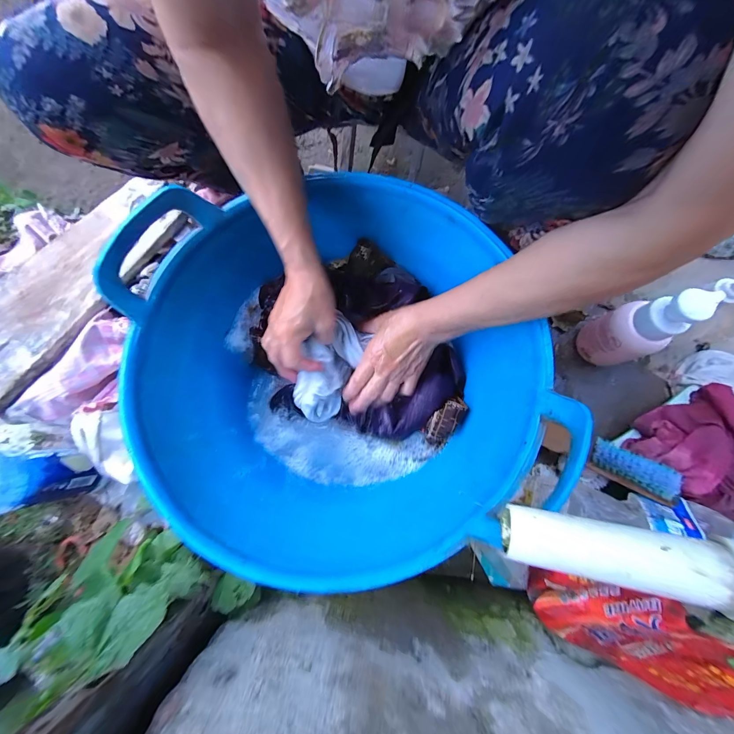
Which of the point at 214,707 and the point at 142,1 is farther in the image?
the point at 142,1

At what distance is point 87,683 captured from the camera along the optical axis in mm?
213

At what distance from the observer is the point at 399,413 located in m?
0.38

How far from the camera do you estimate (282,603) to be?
0.35 metres

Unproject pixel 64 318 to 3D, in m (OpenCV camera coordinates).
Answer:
(-0.403, -0.065, 0.414)

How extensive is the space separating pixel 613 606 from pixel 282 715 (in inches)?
16.60

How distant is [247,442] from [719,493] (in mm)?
569

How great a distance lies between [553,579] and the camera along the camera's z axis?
382 mm

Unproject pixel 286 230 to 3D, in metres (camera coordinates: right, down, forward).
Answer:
(-0.077, -0.131, 0.296)

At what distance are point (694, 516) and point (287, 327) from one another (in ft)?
1.64

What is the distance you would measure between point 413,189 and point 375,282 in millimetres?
122

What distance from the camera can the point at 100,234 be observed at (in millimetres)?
441

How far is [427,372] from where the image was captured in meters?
0.38

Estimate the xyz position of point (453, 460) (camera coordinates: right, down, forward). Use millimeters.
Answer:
(99, 107, 355)

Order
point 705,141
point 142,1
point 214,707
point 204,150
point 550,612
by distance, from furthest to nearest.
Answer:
point 550,612, point 204,150, point 142,1, point 214,707, point 705,141

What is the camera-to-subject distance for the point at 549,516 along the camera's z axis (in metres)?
0.15

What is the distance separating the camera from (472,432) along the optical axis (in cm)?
35.4

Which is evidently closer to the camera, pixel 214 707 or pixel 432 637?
pixel 214 707

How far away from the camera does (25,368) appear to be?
397 mm

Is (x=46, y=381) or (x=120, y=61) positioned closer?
(x=120, y=61)

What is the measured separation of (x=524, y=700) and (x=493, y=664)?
0.129ft

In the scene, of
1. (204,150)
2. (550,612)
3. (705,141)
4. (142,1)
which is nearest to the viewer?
(705,141)

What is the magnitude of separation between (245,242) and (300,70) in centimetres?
18.7
